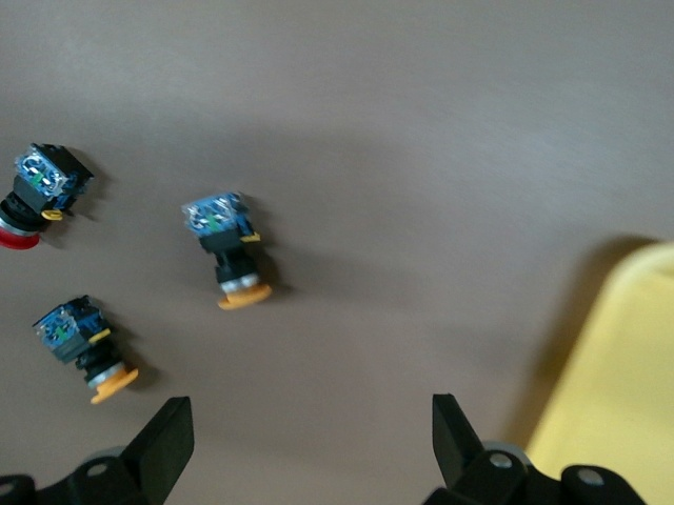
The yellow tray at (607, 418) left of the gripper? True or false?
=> false
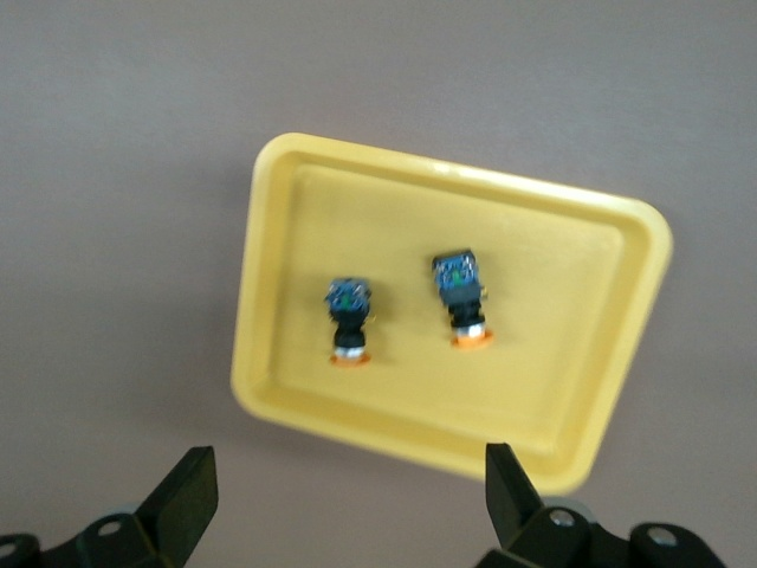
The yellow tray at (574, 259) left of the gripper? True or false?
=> false
